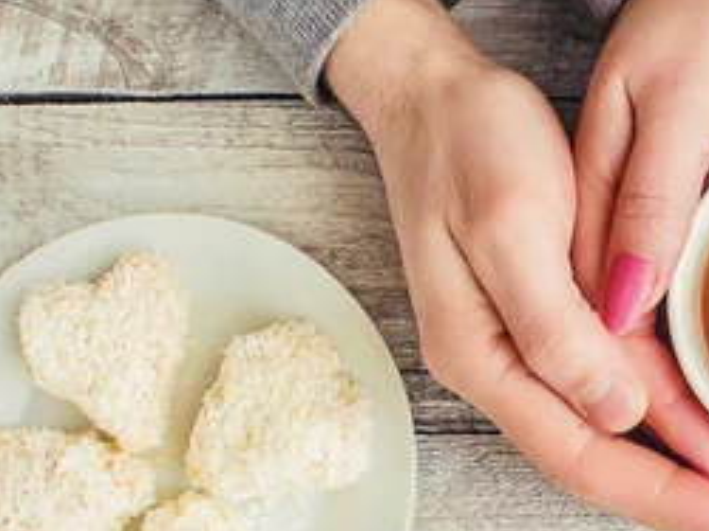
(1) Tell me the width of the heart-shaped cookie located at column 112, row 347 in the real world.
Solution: Maybe 0.054 metres.
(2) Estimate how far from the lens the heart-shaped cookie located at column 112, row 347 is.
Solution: 0.708 metres or so.
